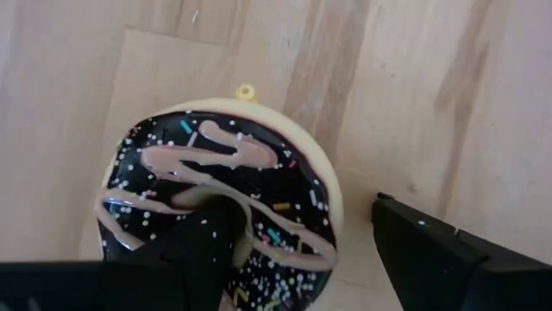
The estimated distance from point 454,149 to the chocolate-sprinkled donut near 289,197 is 6.8 centimetres.
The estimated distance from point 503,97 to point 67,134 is 16.5 centimetres.
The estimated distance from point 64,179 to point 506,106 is 17.0 centimetres.
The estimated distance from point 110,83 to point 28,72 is 3.3 centimetres.
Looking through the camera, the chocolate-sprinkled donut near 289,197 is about 8.0 centimetres away.
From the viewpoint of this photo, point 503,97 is 10.1 centimetres away.
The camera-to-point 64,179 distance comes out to 10.9 centimetres.
